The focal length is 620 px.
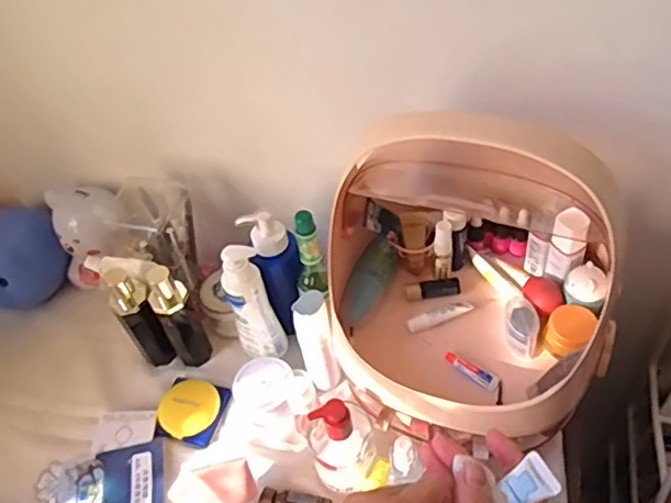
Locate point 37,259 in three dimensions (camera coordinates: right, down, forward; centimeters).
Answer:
(-42.5, 1.2, 90.2)

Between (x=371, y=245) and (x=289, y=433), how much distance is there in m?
0.256

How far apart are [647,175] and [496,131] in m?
0.246

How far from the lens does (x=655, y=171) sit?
687 millimetres

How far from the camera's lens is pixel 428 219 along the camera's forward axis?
70.1 centimetres

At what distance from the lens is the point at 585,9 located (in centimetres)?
62.9

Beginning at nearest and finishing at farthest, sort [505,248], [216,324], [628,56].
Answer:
[628,56], [505,248], [216,324]

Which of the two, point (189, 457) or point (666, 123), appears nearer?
point (666, 123)

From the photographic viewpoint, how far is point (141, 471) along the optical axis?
75.7 cm

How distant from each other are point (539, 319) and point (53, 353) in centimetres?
67.5

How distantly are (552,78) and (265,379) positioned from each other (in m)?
0.494

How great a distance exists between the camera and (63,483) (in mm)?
768

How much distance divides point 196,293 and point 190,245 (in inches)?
2.78

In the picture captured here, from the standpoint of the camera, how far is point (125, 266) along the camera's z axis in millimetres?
791

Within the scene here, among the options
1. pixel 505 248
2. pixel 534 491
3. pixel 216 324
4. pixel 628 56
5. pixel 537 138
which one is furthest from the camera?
pixel 216 324

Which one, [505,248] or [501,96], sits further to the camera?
[505,248]

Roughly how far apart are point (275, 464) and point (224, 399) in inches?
4.39

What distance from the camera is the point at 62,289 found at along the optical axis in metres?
0.953

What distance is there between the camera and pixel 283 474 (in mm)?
739

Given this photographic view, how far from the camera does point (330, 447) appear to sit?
2.291 feet

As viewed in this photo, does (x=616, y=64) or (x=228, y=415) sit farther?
(x=228, y=415)

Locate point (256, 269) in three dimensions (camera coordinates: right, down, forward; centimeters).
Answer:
(-9.4, 2.2, 74.6)

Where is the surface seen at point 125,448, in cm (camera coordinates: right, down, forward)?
(-26.1, 24.6, 78.2)
